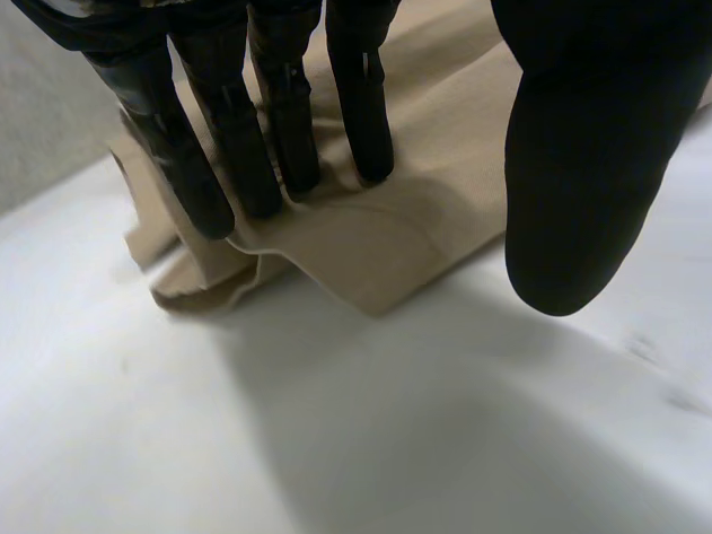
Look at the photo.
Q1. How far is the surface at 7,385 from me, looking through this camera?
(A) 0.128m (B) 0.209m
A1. B

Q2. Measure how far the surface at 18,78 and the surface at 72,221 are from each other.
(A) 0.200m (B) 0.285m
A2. B

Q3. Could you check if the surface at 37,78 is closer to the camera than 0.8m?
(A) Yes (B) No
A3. A

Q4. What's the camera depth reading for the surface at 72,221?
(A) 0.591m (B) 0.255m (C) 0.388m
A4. C

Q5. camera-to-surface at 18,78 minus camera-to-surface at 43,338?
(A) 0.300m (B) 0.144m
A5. A

